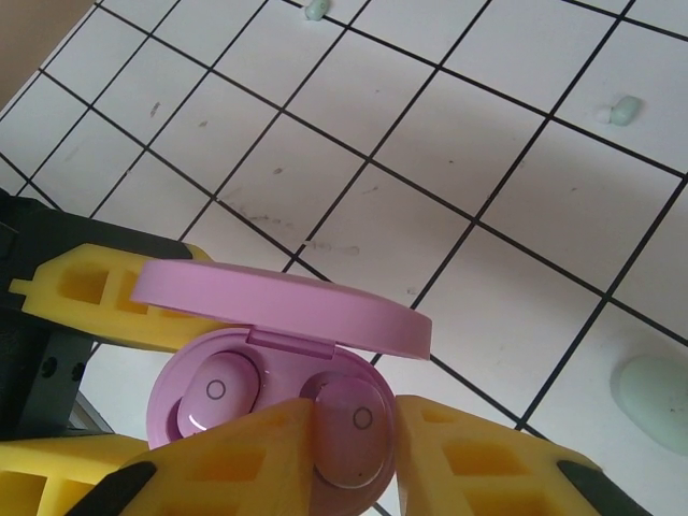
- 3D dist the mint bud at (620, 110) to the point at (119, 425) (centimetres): 45
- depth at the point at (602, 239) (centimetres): 29
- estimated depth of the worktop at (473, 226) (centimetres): 31
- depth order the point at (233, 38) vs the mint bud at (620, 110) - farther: point at (233, 38)
